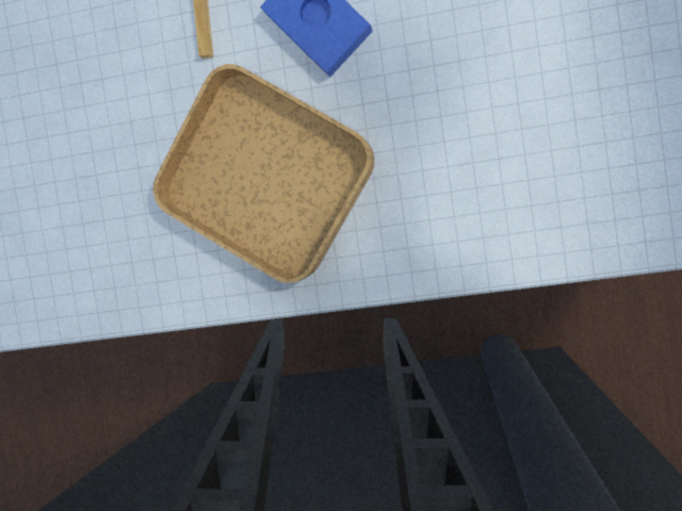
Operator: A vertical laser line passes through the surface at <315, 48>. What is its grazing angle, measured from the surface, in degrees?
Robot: Around 90 degrees.
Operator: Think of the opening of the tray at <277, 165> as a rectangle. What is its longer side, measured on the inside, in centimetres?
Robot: Around 14.3 centimeters.
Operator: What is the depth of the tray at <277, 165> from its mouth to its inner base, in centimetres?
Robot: Around 2.3 centimeters.
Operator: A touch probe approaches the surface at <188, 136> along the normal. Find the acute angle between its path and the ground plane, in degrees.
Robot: Around 2 degrees.
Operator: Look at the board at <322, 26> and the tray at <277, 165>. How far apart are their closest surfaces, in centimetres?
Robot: Around 2.9 centimeters.
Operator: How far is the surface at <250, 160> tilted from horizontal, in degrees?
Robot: Around 0 degrees.
